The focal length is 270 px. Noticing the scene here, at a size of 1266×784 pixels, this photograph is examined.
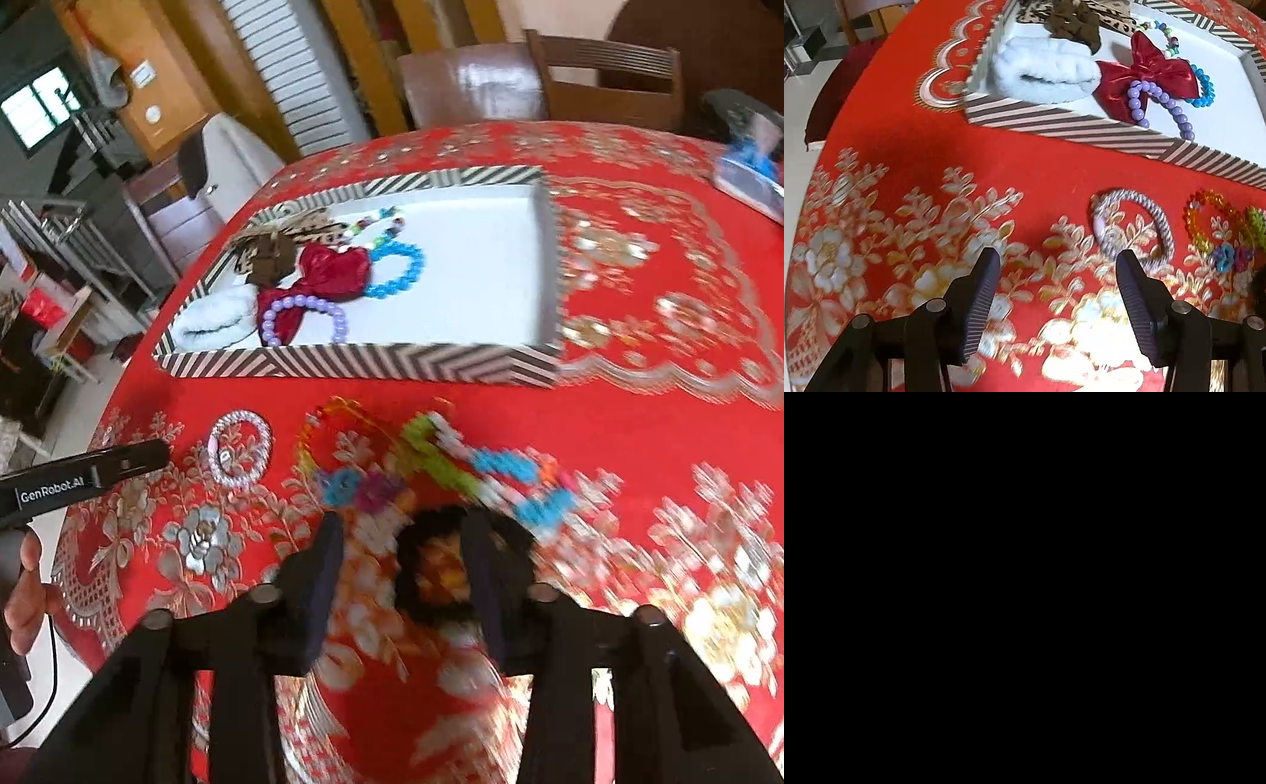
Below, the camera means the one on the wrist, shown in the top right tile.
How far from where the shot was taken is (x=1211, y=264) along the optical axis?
163mm

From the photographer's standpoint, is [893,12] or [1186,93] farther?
[893,12]

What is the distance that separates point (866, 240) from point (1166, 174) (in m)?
0.228

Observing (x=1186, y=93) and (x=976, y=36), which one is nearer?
(x=1186, y=93)

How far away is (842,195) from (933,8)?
0.242 meters

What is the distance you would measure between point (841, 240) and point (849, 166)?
0.059 meters

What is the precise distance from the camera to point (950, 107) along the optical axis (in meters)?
0.201

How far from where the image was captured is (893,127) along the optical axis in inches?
7.63

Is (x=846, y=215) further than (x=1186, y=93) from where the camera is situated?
No

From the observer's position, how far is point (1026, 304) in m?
0.154

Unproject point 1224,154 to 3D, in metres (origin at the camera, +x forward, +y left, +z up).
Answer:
(0.152, -0.144, 0.030)

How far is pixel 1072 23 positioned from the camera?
216 mm

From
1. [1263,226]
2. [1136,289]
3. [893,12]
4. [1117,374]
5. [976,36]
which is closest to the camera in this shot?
[1136,289]

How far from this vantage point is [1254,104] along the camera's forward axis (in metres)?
0.223

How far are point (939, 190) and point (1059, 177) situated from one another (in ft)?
0.272

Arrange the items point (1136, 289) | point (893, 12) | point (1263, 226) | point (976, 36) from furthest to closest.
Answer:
point (893, 12)
point (976, 36)
point (1263, 226)
point (1136, 289)

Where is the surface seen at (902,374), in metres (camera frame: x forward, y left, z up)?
(0.133, 0.085, -0.116)

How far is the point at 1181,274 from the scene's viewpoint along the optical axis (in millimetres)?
160

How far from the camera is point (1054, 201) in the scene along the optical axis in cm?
17.7

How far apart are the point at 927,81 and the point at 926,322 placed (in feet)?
0.670

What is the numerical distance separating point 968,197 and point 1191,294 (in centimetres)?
17.1

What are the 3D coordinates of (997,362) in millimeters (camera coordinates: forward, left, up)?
(141, 20, -102)

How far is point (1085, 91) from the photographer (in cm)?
19.5
